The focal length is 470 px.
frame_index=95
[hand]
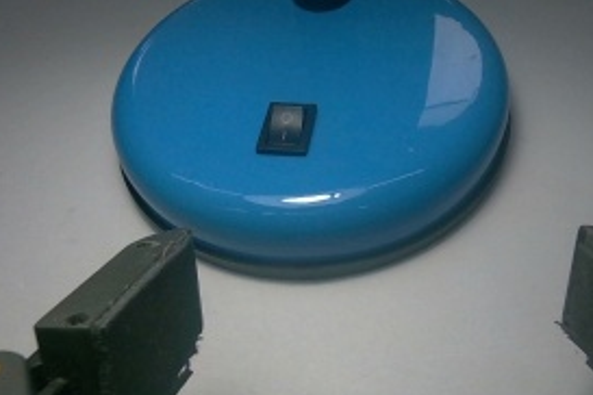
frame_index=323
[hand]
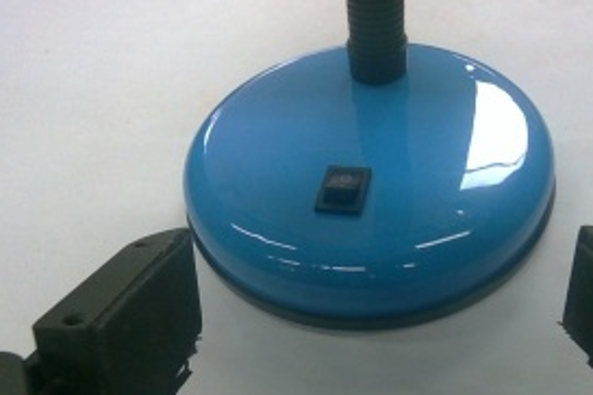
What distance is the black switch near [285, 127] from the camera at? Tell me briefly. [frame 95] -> From where the picture was taken, the black switch near [285, 127] is about 14.0 cm away.
